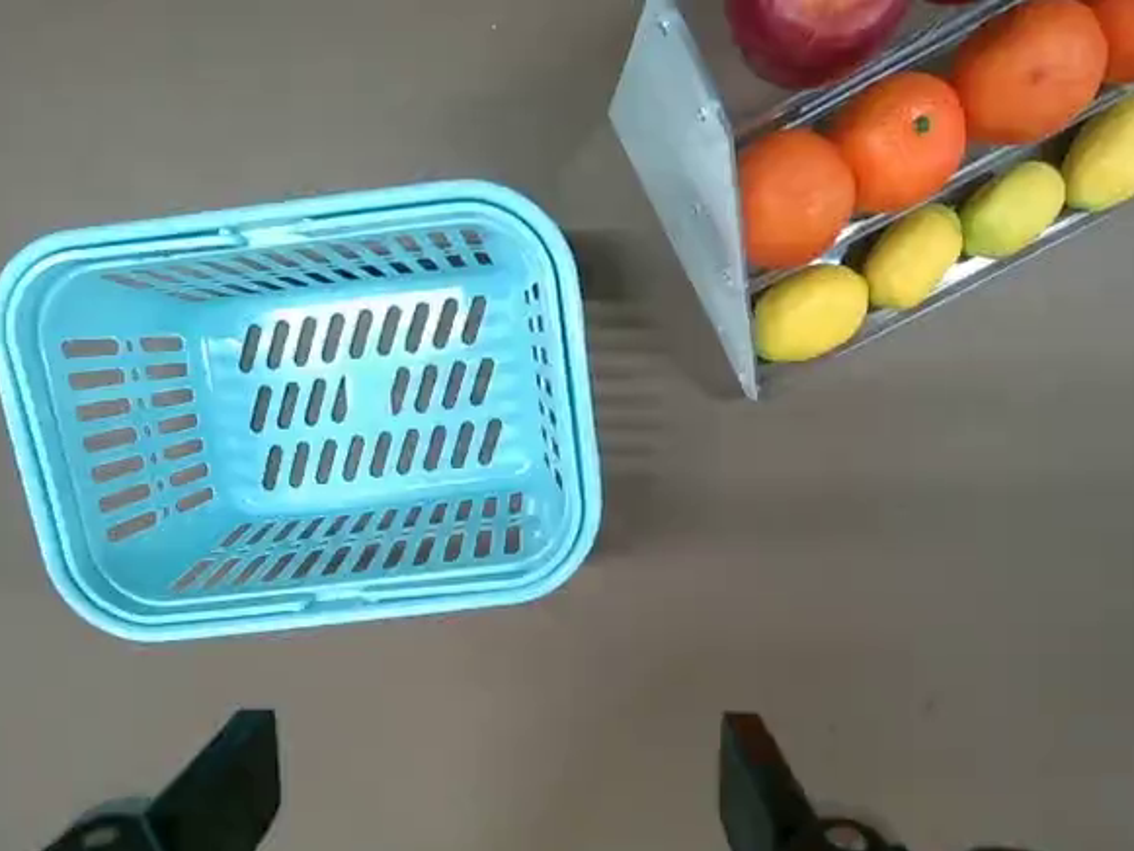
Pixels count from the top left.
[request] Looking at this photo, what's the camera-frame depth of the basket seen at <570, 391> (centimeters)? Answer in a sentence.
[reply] From where the picture was taken, the basket seen at <570, 391> is about 42 cm away.
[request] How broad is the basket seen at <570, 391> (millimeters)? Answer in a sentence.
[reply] For the basket seen at <570, 391>, the width is 326 mm.
